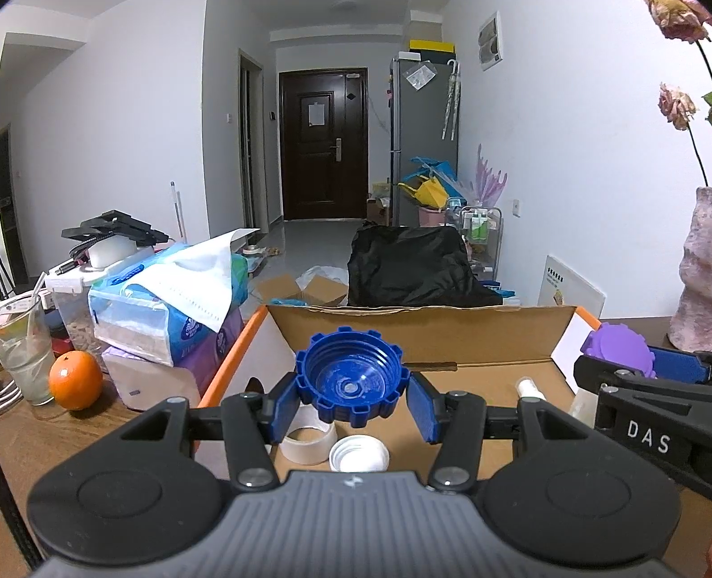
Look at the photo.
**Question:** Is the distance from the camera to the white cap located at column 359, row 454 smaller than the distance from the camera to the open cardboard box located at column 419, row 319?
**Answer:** yes

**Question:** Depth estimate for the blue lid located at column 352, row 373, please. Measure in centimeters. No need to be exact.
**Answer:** about 16 cm

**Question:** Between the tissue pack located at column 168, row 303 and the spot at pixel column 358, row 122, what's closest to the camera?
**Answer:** the tissue pack located at column 168, row 303

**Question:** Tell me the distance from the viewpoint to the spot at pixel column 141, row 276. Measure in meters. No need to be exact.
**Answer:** about 0.23 m

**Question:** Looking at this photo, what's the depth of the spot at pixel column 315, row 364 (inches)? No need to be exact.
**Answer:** about 6 in

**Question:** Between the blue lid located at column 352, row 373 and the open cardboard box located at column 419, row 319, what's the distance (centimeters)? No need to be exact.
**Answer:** about 16 cm

